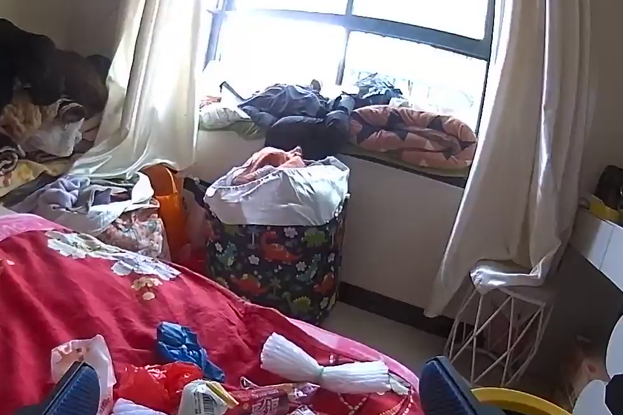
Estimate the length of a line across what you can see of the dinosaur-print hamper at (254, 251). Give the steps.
Real size ≈ 49.7 cm
Opposite edges: (207, 246), (340, 261)
Size in the image = √((340 − 207)² + (261 − 246)²) = 134 px
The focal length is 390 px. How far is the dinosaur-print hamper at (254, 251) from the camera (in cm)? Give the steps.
Distance = focal length × real size ÷ size in the image = 390 × 49.7 ÷ 134 = 144.6 cm
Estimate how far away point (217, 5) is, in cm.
232.4
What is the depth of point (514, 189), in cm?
116.3
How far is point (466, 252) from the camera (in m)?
1.28
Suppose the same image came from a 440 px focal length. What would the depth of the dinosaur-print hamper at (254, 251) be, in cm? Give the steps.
Distance = focal length × real size ÷ size in the image = 440 × 49.7 ÷ 134 = 163.2 cm
